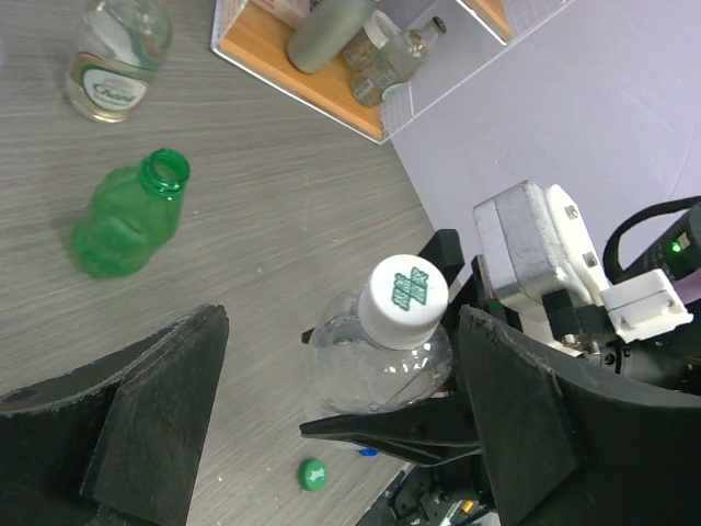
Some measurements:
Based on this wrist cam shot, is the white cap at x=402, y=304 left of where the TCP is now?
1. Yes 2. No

2.

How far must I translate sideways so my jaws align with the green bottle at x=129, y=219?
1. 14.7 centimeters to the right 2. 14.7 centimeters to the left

2.

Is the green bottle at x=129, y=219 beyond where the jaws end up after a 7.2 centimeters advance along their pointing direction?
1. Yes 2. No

1.

